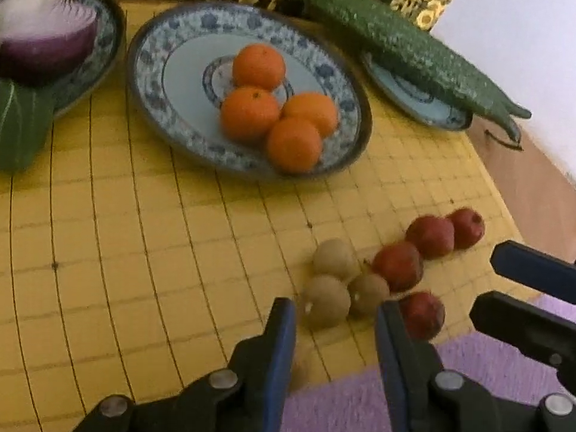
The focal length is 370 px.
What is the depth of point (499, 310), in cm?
12.6
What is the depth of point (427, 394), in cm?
7.5
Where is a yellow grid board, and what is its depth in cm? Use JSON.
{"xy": [111, 268], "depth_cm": 14.6}
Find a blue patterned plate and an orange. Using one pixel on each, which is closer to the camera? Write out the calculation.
Blue patterned plate: at (181, 55), depth ≈ 21.9 cm
Orange: at (250, 109), depth ≈ 19.2 cm
Comparison: 19.2 < 21.9
Answer: orange
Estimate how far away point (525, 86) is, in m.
0.44
